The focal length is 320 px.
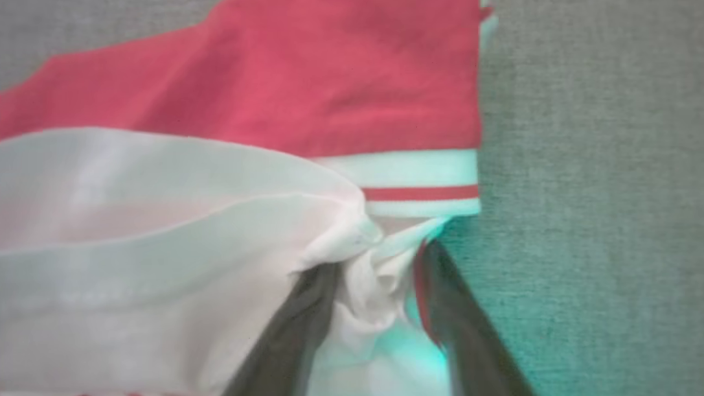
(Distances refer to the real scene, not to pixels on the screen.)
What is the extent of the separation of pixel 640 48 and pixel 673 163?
0.127 feet

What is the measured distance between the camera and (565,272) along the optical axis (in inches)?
3.67

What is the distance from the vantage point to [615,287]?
0.091m

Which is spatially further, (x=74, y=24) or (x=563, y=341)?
(x=74, y=24)

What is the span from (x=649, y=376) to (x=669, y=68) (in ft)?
0.326

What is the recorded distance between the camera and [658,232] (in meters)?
0.091

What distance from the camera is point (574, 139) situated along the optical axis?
97 mm

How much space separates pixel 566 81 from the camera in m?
0.099

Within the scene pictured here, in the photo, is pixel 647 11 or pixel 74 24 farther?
pixel 74 24

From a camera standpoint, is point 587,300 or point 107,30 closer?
point 587,300

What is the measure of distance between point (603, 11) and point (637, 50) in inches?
0.66

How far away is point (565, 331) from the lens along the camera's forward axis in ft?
0.301

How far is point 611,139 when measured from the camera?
0.314 feet

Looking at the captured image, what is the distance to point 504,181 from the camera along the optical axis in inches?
3.86

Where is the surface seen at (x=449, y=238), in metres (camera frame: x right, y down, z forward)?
(0.031, 0.013, 0.098)

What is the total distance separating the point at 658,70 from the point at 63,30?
0.680ft

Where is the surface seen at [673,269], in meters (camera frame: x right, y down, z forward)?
(0.101, 0.022, 0.089)

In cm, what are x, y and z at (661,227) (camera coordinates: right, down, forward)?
(9.7, 0.9, 9.1)

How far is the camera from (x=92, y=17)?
123 millimetres

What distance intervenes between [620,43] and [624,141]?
0.106 ft

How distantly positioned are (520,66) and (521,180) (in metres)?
0.037
